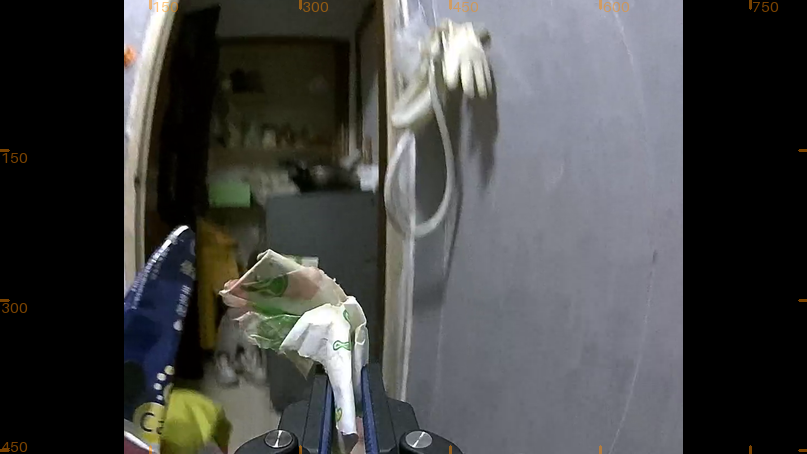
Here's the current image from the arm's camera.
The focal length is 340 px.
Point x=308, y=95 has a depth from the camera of 2.04 m.
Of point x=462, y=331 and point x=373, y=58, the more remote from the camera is point x=373, y=58.
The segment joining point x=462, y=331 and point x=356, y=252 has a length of 0.55 m.
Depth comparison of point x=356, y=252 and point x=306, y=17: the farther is point x=306, y=17.
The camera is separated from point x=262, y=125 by 1.93 m.
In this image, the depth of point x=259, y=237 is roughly 1.77 m.
